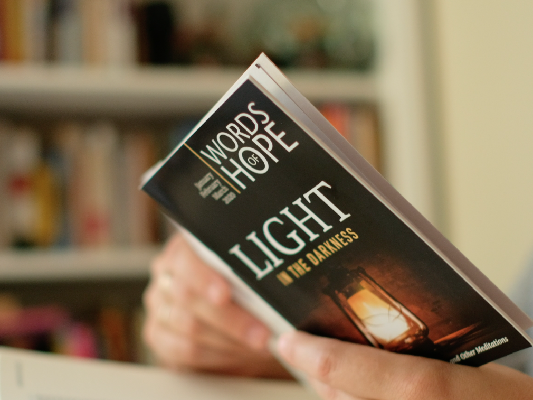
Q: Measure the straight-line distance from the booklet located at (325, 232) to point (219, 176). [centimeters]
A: The distance is about 5.5cm.
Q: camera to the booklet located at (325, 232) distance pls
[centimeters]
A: The depth is 31.0cm.
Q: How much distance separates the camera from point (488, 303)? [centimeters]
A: Point (488, 303) sits about 28.6cm away.
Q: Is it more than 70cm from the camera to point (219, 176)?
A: no
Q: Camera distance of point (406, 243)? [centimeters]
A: I'd say 29.0cm.
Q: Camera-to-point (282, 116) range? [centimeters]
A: Close to 28.8cm.
